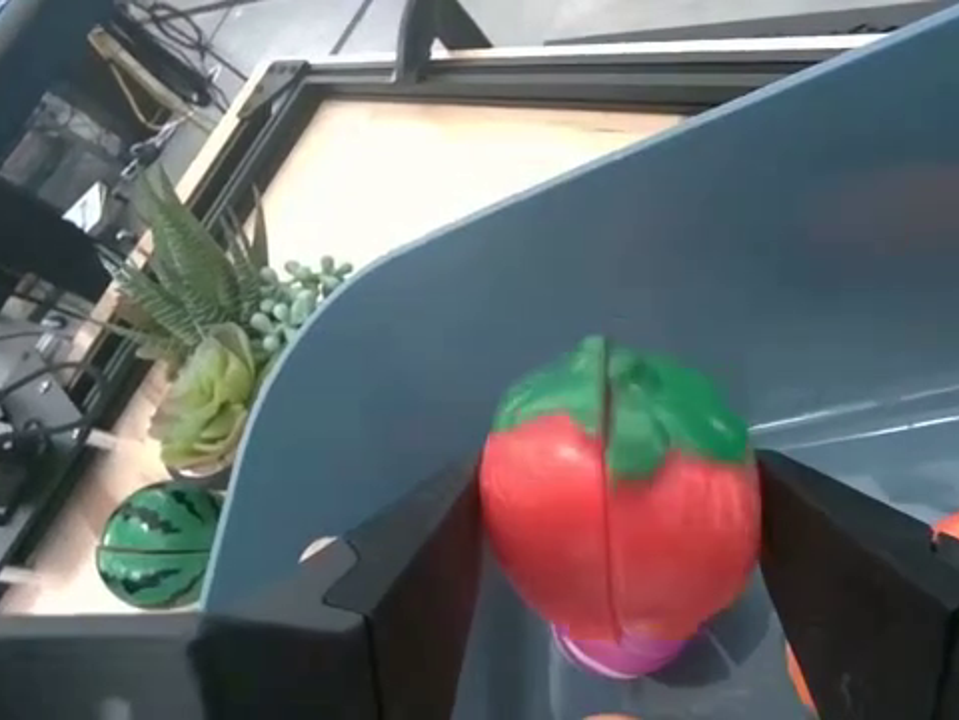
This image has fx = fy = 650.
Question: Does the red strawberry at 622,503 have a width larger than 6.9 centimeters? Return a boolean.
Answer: false

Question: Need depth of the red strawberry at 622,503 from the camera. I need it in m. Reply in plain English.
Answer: In this image, the depth of the red strawberry at 622,503 is roughly 0.084 meters.

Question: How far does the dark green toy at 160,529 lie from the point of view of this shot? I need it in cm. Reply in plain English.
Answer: Relative to the camera, the dark green toy at 160,529 sits at a depth of 30.2 centimeters.

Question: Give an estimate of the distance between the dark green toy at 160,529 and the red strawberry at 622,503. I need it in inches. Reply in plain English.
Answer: The dark green toy at 160,529 and the red strawberry at 622,503 are 11.7 inches apart.

